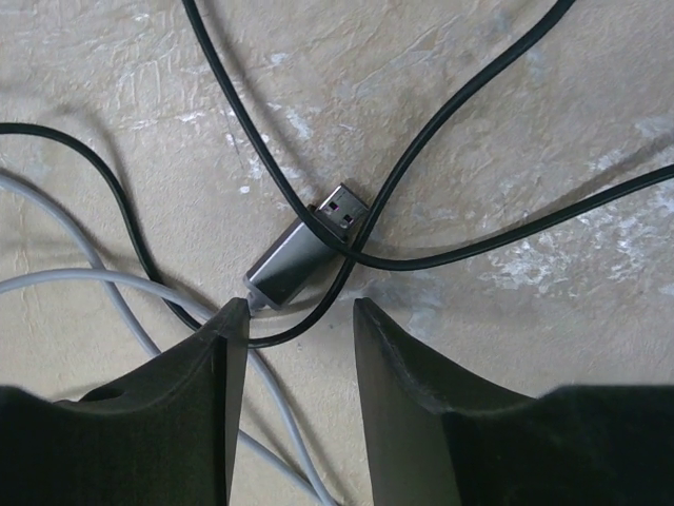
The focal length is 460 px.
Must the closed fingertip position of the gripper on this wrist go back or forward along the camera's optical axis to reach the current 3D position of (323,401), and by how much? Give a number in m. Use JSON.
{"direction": "forward", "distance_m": 0.027}

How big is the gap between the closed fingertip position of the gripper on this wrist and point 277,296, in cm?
0.9

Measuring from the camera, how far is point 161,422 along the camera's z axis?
0.059 metres

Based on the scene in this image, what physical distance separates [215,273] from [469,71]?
0.103 metres

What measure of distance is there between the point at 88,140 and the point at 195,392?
0.363 ft

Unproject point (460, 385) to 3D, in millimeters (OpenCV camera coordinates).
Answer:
(21, 22, 78)

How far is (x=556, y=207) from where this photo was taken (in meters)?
0.136

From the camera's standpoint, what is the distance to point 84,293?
6.82 inches

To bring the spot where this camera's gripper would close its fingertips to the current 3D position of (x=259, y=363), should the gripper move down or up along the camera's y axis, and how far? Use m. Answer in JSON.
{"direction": "down", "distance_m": 0.024}

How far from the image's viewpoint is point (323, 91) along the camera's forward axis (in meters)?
0.132

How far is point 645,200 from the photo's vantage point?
132 mm

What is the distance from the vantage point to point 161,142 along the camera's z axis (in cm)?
14.5

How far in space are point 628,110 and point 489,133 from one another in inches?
1.35

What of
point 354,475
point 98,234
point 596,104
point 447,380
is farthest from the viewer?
point 354,475

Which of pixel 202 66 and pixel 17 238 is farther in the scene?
pixel 17 238

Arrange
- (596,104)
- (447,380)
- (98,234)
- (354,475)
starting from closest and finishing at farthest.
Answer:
(447,380) < (596,104) < (98,234) < (354,475)

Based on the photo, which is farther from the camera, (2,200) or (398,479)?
(2,200)

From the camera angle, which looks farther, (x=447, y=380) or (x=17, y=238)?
(x=17, y=238)

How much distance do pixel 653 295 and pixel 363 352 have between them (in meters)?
0.089

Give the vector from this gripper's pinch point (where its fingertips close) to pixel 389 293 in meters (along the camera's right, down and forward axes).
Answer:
(0.029, -0.004, 0.005)

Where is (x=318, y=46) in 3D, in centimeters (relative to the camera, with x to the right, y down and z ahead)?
(-0.5, -5.7, 12.8)

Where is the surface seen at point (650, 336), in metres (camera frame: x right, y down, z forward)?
(0.097, 0.026, 0.147)

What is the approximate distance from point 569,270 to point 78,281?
173mm

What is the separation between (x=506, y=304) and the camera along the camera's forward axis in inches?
5.89

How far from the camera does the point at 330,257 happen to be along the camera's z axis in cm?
14.5

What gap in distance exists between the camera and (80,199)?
0.515 feet
